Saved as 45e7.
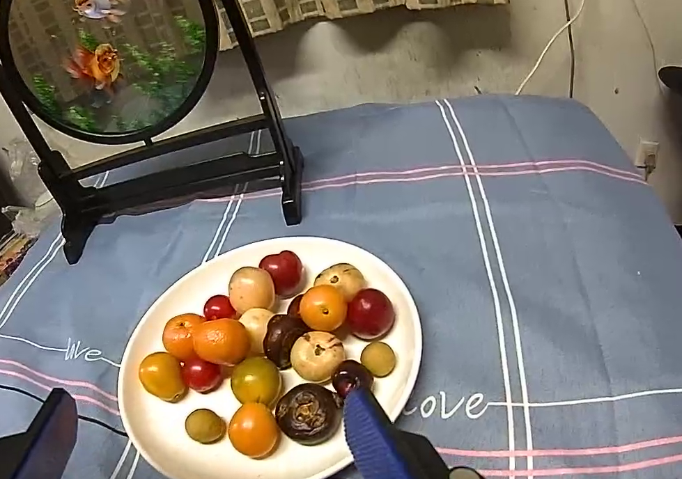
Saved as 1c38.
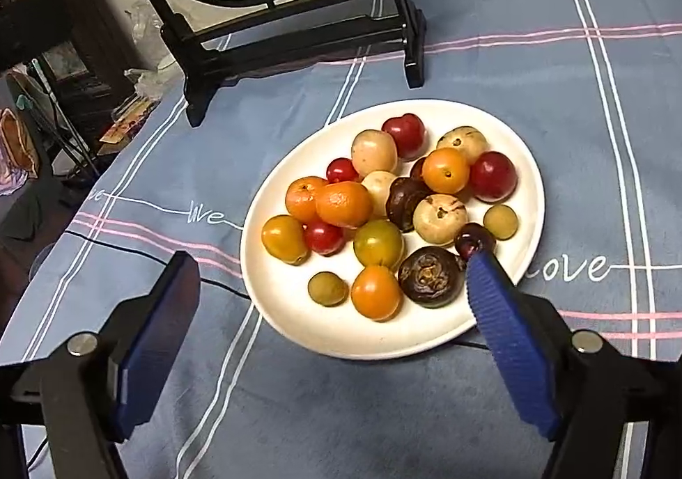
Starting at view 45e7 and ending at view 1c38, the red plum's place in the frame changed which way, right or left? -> right
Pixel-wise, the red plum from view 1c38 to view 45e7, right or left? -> left
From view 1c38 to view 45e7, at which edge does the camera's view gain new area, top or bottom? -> top
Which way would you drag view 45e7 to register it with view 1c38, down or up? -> up
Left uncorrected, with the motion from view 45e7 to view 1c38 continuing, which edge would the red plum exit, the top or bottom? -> top
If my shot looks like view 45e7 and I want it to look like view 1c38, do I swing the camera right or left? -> left
